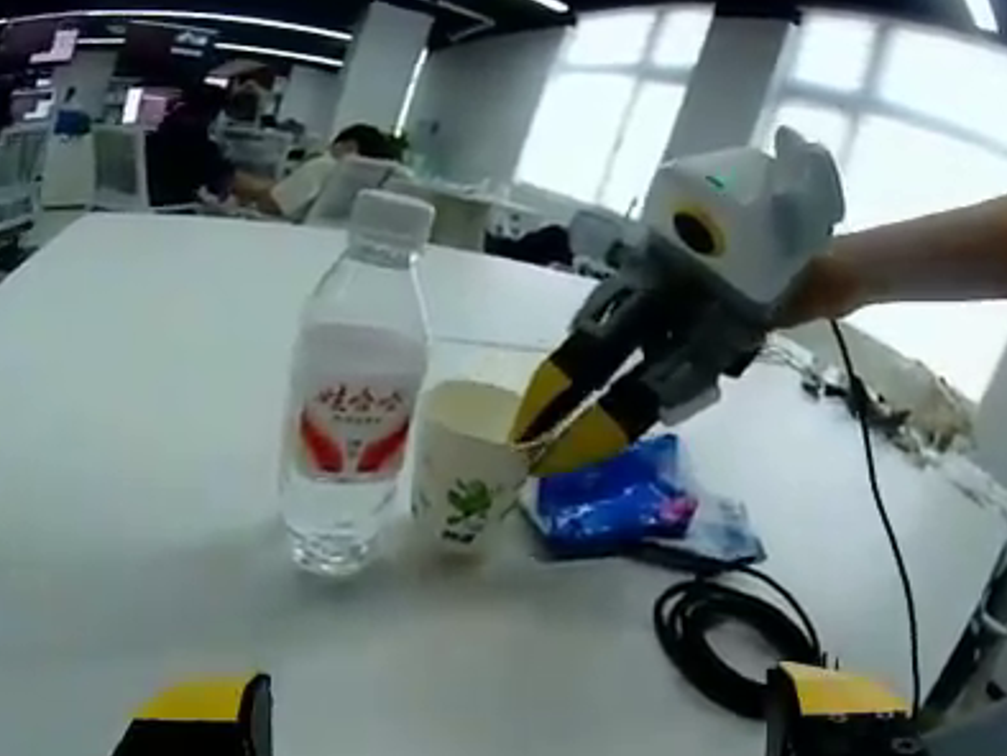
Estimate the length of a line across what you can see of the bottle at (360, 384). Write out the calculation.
Actual size ≈ 5.3 cm
Edge pixels: (293, 370), (418, 397)
Size in the image = √((418 - 293)² + (397 - 370)²) = 128 px
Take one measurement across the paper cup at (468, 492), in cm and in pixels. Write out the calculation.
Actual size ≈ 9.4 cm
Edge pixels: (462, 553), (479, 383)
Size in the image = √((479 - 462)² + (553 - 383)²) = 171 px
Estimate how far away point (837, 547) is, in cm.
45.8
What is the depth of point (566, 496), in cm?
34.5
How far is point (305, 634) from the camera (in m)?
0.221
